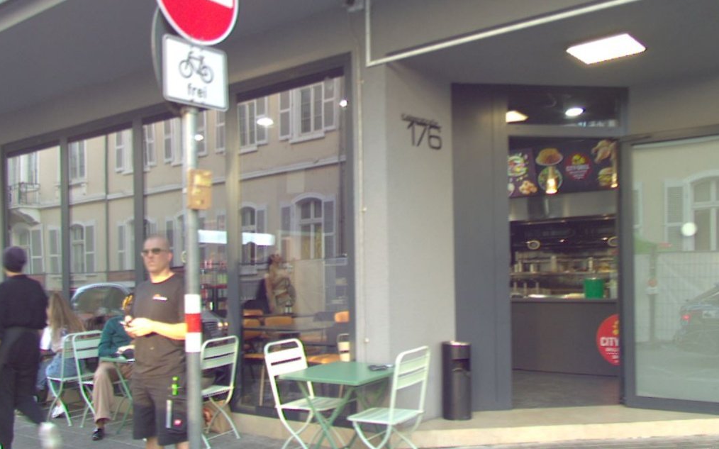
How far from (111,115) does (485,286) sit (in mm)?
4228

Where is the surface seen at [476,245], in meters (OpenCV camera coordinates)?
(1.01, 0.18, 6.11)

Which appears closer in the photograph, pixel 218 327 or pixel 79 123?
pixel 218 327

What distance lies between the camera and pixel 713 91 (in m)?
6.07

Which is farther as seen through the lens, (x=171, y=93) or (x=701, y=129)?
(x=701, y=129)

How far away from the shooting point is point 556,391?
693cm

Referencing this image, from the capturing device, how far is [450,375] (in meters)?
5.50

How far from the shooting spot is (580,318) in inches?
330

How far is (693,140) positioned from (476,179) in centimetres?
184

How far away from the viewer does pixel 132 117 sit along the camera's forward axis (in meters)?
7.29

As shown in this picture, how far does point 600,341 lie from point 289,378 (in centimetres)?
387

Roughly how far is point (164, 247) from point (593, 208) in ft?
24.1

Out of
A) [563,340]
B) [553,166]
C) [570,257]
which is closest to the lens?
[563,340]

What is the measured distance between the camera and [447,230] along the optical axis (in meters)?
5.97

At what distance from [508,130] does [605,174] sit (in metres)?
4.18

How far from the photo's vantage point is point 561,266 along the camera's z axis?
11.3 metres

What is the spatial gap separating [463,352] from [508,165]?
63.8 inches

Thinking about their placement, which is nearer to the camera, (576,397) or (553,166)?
(576,397)

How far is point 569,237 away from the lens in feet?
35.9

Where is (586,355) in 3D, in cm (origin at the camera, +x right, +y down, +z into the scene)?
(270, 151, 837)

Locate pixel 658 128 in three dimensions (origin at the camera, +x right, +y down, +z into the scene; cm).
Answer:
(254, -78, 612)

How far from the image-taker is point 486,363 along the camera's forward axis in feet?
19.6

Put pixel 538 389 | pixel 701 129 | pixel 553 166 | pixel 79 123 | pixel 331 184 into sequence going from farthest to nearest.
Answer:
pixel 331 184 > pixel 553 166 > pixel 79 123 > pixel 538 389 > pixel 701 129
